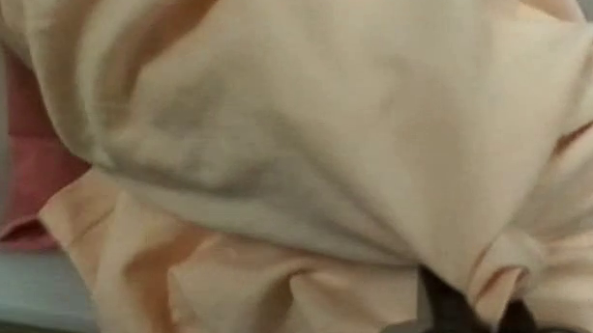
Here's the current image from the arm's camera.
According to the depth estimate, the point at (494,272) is 14.2 centimeters from the camera.
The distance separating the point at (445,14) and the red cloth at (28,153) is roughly 26.9 centimeters.
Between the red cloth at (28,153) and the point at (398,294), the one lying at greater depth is the red cloth at (28,153).
